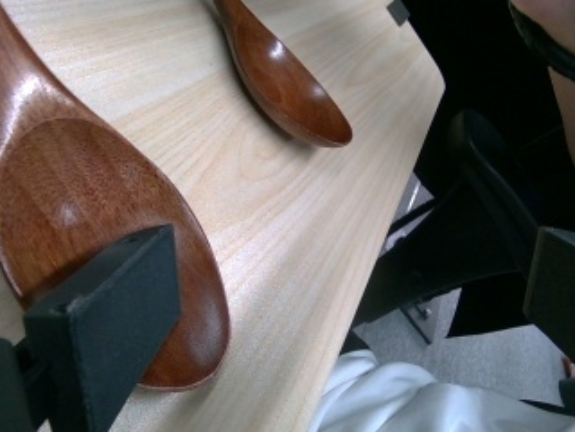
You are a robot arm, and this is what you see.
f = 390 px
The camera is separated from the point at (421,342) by 124.8 centimeters.
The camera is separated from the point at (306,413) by 11.9 centimeters.
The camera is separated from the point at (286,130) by 15.8 centimeters.
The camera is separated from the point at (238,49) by 15.2 centimeters.
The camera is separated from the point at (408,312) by 124.6 centimeters.
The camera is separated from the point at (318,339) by 13.4 centimeters.
